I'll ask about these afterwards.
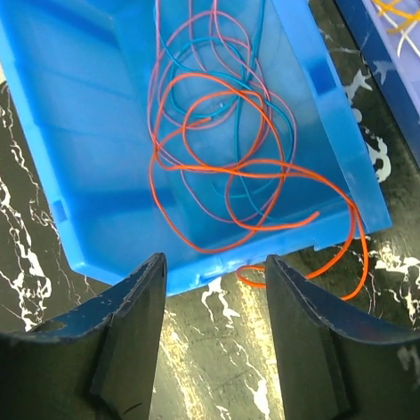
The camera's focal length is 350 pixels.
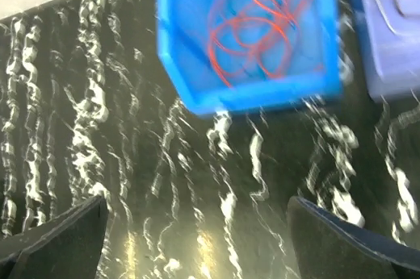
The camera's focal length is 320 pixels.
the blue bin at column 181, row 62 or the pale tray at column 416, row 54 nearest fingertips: the blue bin
